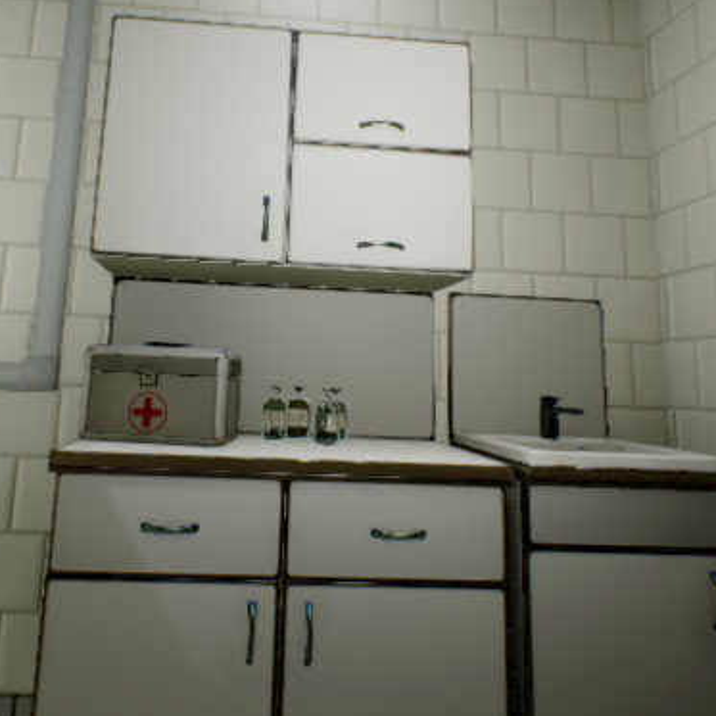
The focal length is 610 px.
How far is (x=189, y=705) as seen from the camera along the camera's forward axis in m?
1.64

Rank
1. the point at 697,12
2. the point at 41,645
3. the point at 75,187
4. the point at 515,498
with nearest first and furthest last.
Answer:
1. the point at 41,645
2. the point at 515,498
3. the point at 75,187
4. the point at 697,12

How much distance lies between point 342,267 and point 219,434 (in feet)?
2.08

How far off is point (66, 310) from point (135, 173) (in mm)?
641

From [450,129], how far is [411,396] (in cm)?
97

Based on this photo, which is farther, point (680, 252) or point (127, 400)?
point (680, 252)

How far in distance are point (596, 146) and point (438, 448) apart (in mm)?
1422

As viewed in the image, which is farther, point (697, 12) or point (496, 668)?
point (697, 12)

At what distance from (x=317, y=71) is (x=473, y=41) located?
907 millimetres

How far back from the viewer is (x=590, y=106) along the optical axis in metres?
2.56

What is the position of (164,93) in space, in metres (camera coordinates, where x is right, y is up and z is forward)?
(-0.62, 0.85, 1.80)

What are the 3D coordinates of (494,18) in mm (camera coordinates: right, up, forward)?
(567, 1429, 2486)

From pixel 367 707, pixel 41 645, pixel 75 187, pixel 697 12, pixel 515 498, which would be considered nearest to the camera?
pixel 41 645

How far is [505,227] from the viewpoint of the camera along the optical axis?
247cm

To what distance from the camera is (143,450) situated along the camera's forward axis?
1.63m

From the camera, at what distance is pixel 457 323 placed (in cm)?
240

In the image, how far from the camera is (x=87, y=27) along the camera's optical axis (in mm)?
2104

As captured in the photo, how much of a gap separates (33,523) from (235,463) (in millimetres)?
976

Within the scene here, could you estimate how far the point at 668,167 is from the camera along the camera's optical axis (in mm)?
2495

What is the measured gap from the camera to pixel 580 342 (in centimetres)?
250

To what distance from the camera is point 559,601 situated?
185 centimetres

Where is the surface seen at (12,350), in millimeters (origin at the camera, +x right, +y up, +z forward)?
(-1241, 28, 2078)

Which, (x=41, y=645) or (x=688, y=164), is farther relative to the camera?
(x=688, y=164)
